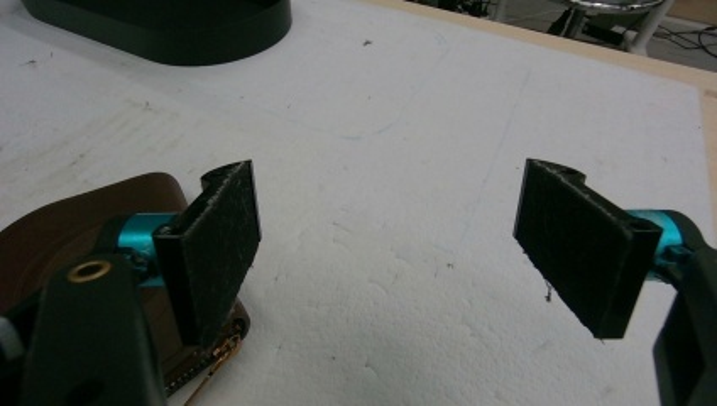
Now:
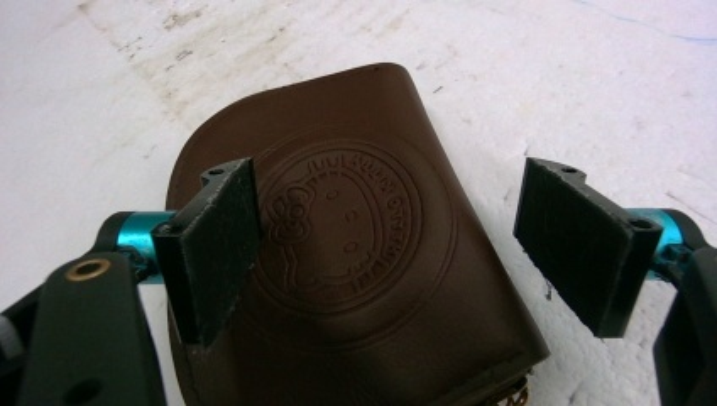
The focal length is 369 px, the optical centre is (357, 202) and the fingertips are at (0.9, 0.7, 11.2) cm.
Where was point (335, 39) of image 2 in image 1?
[127, 159]
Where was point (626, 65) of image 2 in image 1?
[316, 156]
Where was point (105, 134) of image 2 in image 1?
out of view
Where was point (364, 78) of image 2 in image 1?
[136, 184]
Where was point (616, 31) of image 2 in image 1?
[312, 137]
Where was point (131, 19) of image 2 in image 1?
out of view
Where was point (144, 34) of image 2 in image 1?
out of view
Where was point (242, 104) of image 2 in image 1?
[43, 210]
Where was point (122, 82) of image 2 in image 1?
out of view
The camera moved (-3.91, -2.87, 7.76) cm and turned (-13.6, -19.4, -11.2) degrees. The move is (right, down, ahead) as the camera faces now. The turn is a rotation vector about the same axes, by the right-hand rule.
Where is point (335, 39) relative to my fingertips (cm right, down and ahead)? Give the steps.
Same point in image 1: (127, 159)
Lens distortion: small
With the camera's turn undone = (127, 159) rotated by (13.6, 19.4, 11.2) degrees = (285, 48)
Parallax in x = 285 - 335 = -50 px
Pixels from centre = 285 - 357 = -72 px
Depth = (focal length * move right - pixels from centre * move ahead) / parallax = (369 * (-3.91) - (-72) * 7.76) / (-50) = (-1442.79 - (-558.72)) / (-50) = -884.07 / (-50) = 17.7 cm
Right of the camera = (x - centre x) * depth / focal length = (335 - 357) * 17.7 / 369 = -1.1 cm
Down from the camera = (y - centre y) * depth / focal length = (39 - 202) * 17.7 / 369 = -7.8 cm
From the fingertips = (right, down, depth) - fingertips = (-1.1, -7.8, 17.7) - (0.9, 0.7, 11.2) = (-2.0, -8.5, 6.5) cm
Between the fingers? no
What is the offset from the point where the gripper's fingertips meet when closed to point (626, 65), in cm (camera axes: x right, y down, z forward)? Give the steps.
Same point in image 1: (316, 156)
Lens distortion: small
With the camera's turn undone = (316, 156) rotated by (13.6, 19.4, 11.2) degrees = (464, 65)
Parallax in x = 464 - 626 = -162 px
Pixels from centre = 464 - 357 = 107 px
Depth = (focal length * move right - pixels from centre * move ahead) / parallax = (369 * (-3.91) - 107 * 7.76) / (-162) = (-1442.79 - 830.32) / (-162) = -2273.11 / (-162) = 14.0 cm
Right of the camera = (x - centre x) * depth / focal length = (626 - 357) * 14.0 / 369 = 10.2 cm
Down from the camera = (y - centre y) * depth / focal length = (65 - 202) * 14.0 / 369 = -5.2 cm
From the fingertips = (right, down, depth) - fingertips = (10.2, -5.2, 14.0) - (0.9, 0.7, 11.2) = (9.3, -5.9, 2.8) cm
Between the fingers? no
